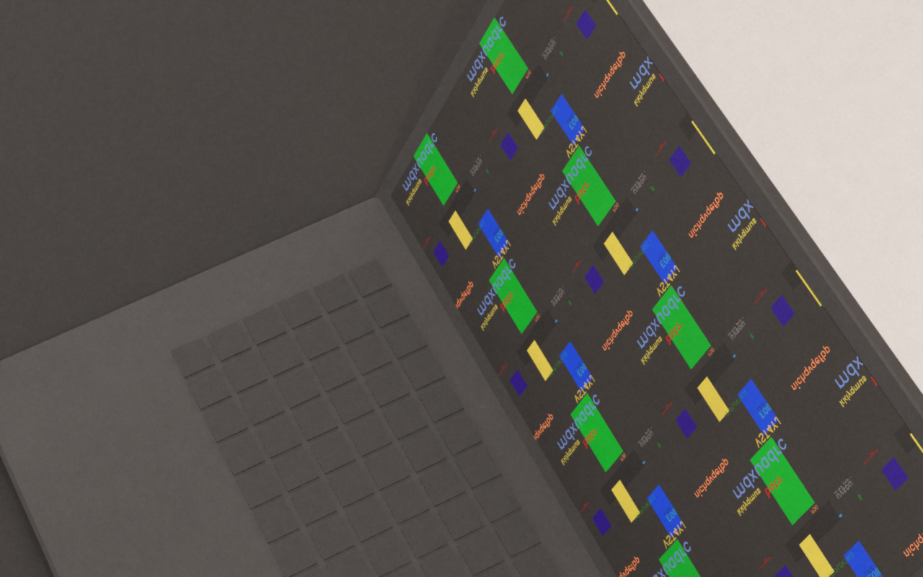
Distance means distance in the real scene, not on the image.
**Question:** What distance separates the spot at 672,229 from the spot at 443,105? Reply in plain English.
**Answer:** As the crow flies, the spot at 672,229 to the spot at 443,105 is 160 mm.

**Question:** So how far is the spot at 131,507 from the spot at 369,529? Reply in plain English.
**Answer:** Measured in 3D, the distance from the spot at 131,507 to the spot at 369,529 is 110 mm.

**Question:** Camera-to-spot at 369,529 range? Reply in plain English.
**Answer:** The spot at 369,529 is at a depth of 868 mm.

